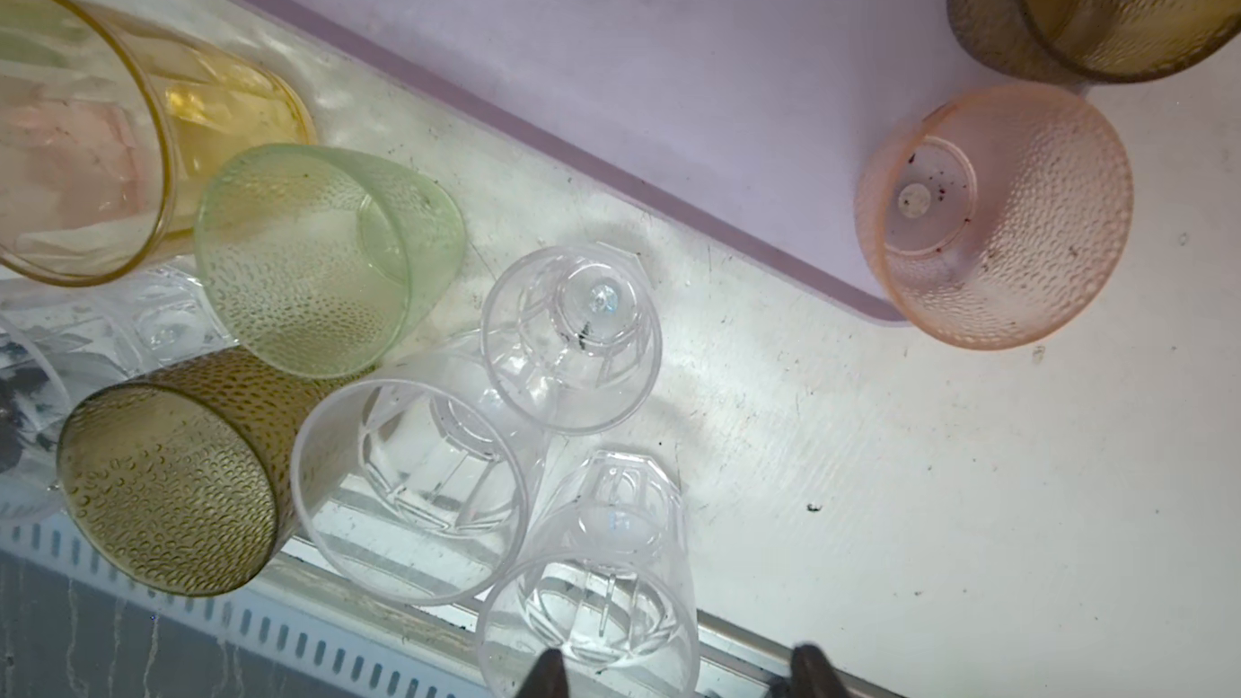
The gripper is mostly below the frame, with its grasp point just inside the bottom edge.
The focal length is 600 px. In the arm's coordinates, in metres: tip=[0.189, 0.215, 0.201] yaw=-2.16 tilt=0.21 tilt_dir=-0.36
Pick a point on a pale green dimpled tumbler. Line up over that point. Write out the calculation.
Pale green dimpled tumbler: at (347, 284)
Spot straight below the gripper: (702, 342)
Offset right in the image: about -0.118 m
Offset up in the image: about 0.038 m
Image right, in the arm's axes = (cos(yaw), sin(yaw)) = (cos(-2.16), sin(-2.16)) = (-0.556, -0.831)
Image up, in the arm's axes = (-sin(yaw), cos(yaw)) = (0.831, -0.556)
Move = offset right * image right + offset up * image up = -0.118 * (-0.556, -0.831) + 0.038 * (0.831, -0.556) = (0.097, 0.077) m
Goal = tip + move = (0.189, 0.215) + (0.097, 0.077) = (0.286, 0.292) m
Distance to move = sqrt(0.097^2 + 0.077^2) = 0.124 m
Lined up before moving (within 0.02 m)? 0.124 >= 0.02, so no
